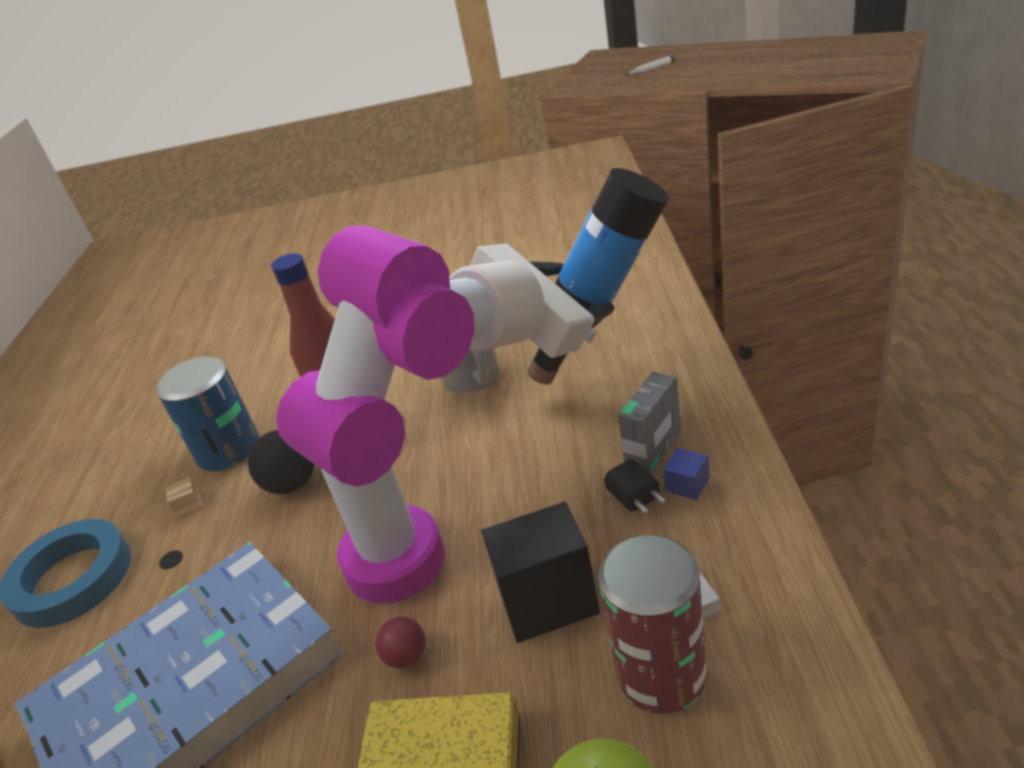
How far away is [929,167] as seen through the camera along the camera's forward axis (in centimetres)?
299.0

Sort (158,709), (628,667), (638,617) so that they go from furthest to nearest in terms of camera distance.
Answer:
(158,709)
(628,667)
(638,617)

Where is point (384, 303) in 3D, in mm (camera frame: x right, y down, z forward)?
(-92, -58, 584)

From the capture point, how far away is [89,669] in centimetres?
66.5

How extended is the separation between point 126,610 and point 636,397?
51.6cm

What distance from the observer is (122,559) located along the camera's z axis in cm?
79.4

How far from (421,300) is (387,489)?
171 millimetres

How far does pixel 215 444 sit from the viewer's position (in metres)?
0.870

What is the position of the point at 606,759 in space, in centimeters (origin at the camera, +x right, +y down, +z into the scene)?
(5.7, 22.7, 49.1)

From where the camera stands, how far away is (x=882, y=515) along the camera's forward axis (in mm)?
1770

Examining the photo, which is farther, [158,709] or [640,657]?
[158,709]

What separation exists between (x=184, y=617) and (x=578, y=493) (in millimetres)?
364

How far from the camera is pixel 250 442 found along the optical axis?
2.952 ft

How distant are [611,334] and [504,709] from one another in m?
0.507

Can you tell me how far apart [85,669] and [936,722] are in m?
1.353

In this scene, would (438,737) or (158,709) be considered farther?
(158,709)

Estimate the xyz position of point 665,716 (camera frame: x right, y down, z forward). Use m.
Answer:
(0.109, 0.237, 0.578)

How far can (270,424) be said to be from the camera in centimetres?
95.1

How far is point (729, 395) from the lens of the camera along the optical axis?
2.762 ft

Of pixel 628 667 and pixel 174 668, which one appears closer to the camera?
pixel 628 667

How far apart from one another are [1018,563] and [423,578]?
56.35 inches

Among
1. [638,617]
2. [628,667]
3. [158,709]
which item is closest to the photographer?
[638,617]

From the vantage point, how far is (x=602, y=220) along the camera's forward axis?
0.744 meters
